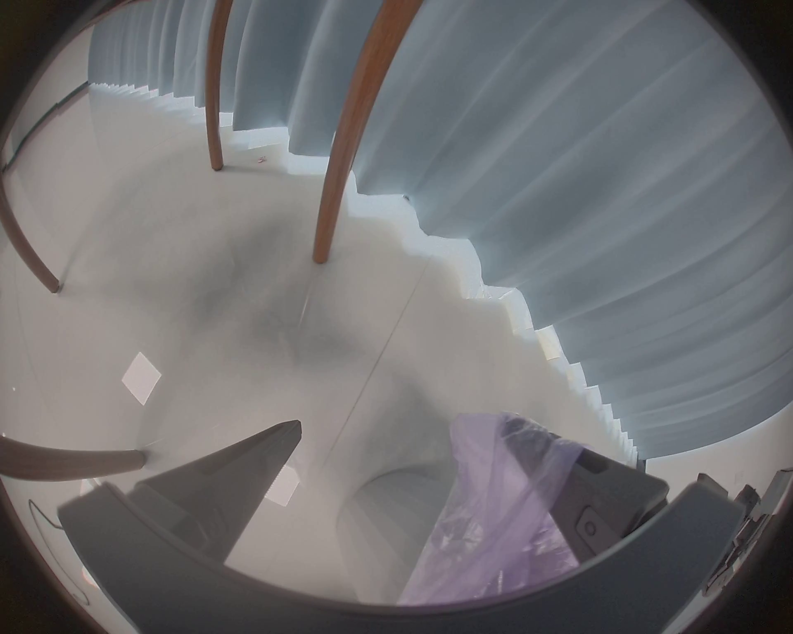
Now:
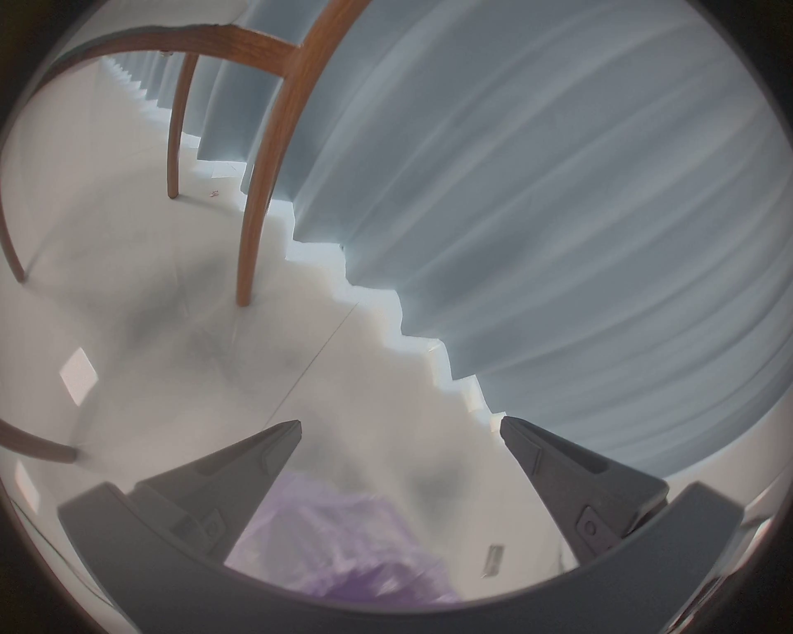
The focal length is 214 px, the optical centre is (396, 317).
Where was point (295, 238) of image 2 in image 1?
[359, 191]
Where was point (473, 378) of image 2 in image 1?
[551, 327]
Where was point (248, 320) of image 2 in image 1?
[326, 280]
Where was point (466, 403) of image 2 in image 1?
[544, 352]
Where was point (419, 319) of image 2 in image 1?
[499, 267]
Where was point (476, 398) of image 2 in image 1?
[554, 347]
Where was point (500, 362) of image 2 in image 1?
[583, 308]
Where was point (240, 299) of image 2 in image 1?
[317, 255]
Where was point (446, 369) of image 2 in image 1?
[525, 318]
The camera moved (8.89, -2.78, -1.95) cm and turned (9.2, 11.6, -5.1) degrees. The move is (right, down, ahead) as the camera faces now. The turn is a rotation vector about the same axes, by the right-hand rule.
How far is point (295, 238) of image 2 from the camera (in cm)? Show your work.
Match in image 1: (359, 191)
Lens distortion: too large to triangulate
Depth by eye: about 45.7 cm
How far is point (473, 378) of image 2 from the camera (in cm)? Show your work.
Match in image 1: (551, 327)
Lens distortion: too large to triangulate
Depth by eye: about 70.1 cm
